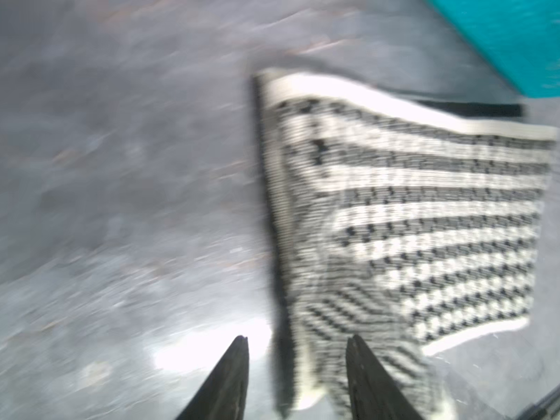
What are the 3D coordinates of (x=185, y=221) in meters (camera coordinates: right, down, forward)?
(-0.057, 0.007, 0.148)

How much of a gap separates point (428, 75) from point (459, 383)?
14.04 inches

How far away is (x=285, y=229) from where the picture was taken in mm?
167

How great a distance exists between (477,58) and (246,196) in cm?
31.4

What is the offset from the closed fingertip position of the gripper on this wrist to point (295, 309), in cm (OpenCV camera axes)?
(0.5, 1.7, 7.6)

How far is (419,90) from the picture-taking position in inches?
8.65

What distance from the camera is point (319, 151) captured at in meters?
0.16

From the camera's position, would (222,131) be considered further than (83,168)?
Yes

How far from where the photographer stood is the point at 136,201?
5.42 inches

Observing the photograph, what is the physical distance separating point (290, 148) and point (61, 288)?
0.14 metres

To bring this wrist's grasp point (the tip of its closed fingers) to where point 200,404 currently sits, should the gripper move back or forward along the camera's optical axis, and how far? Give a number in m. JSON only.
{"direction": "back", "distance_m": 0.034}

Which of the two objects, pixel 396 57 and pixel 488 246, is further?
pixel 488 246

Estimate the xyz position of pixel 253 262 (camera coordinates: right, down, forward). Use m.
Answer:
(-0.018, 0.034, 0.166)

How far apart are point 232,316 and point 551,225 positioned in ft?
1.86

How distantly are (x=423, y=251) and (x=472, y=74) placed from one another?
0.21m

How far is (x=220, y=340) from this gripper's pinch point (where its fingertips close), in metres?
0.09

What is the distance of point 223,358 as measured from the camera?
0.257ft

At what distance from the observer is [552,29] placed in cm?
19.1

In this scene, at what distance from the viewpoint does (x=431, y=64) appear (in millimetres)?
227

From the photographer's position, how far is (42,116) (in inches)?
4.78

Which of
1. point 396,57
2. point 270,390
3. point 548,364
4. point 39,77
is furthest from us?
point 548,364

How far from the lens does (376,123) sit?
7.21 inches

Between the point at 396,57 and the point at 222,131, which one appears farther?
the point at 396,57

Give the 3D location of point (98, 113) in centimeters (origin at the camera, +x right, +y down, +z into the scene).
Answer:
(-9.3, -4.7, 12.9)

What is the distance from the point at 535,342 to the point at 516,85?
426mm

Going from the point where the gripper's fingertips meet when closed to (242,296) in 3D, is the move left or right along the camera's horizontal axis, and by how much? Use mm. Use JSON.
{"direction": "left", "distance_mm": 33}

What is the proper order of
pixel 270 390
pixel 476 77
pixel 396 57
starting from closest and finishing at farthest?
pixel 270 390 < pixel 396 57 < pixel 476 77
